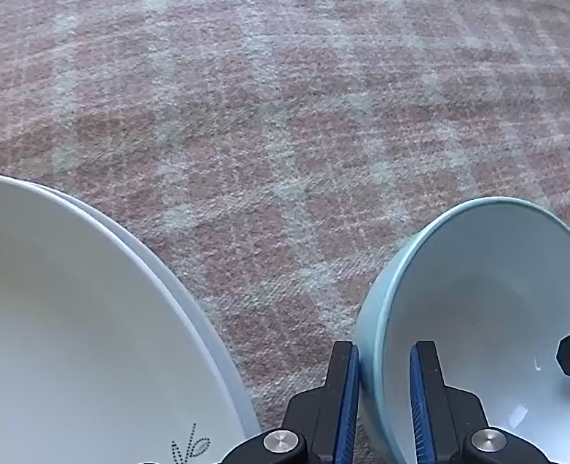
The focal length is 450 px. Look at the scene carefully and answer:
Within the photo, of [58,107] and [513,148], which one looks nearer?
[58,107]

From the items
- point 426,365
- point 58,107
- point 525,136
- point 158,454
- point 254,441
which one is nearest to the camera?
point 254,441

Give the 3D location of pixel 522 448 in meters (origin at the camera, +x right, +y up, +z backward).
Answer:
(0.042, -0.040, -0.067)

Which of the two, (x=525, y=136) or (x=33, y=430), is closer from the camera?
(x=33, y=430)

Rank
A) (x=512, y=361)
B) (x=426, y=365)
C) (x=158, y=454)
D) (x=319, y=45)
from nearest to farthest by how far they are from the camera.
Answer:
(x=426, y=365), (x=158, y=454), (x=512, y=361), (x=319, y=45)

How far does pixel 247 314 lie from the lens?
0.173 metres

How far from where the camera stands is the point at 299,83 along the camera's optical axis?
211 millimetres

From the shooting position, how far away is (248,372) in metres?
0.166

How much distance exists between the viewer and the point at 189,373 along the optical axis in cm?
11.4

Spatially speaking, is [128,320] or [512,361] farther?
[512,361]

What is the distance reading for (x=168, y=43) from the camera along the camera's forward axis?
202 millimetres

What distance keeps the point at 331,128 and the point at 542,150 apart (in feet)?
0.476

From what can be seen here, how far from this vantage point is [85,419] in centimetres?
13.4

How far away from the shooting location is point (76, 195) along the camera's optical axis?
0.568ft

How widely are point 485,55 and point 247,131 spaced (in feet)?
0.573

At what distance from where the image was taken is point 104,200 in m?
0.175

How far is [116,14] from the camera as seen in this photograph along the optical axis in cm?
20.2

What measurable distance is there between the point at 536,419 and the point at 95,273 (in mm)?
162

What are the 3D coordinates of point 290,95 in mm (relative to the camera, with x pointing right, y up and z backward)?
(1, 64, -208)

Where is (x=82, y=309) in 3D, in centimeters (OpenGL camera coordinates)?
(-6.1, -2.2, -12.2)

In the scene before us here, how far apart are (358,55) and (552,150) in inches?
5.56

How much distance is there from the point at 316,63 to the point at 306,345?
138mm

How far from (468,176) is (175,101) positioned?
15.3 cm
